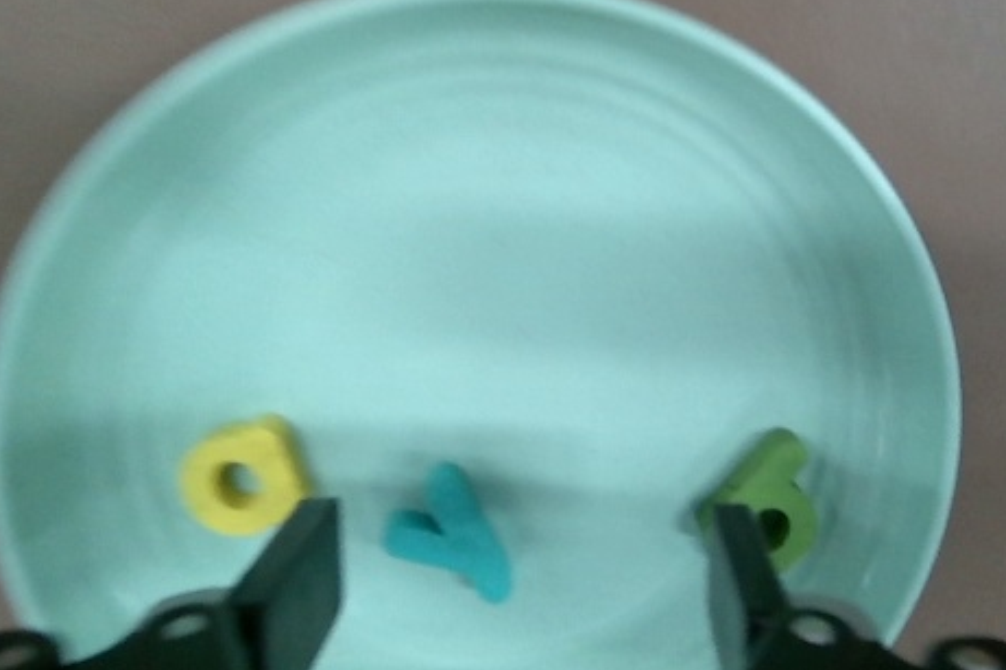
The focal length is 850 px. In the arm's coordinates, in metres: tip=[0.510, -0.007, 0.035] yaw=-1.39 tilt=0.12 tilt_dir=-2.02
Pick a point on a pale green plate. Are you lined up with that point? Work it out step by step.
Pale green plate: pixel (470, 210)
Spot straight below the gripper: (524, 467)
Gap right in the picture ≈ -0.010 m
Gap up in the picture ≈ 0.061 m
Picture right, in the arm's axes = (cos(yaw), sin(yaw)) = (cos(-1.39), sin(-1.39)) = (0.180, -0.984)
Picture up, in the arm's axes = (-sin(yaw), cos(yaw)) = (0.984, 0.180)
Move = gap right × picture right + gap up × picture up = -0.010 × (0.180, -0.984) + 0.061 × (0.984, 0.180) = (0.058, 0.021) m
Goal = tip + move = (0.510, -0.007) + (0.058, 0.021) = (0.568, 0.014) m
Distance to move = √(0.058² + 0.021²) = 0.062 m
Lined up (within 0.02 m)? 0.062 ≥ 0.02, so no
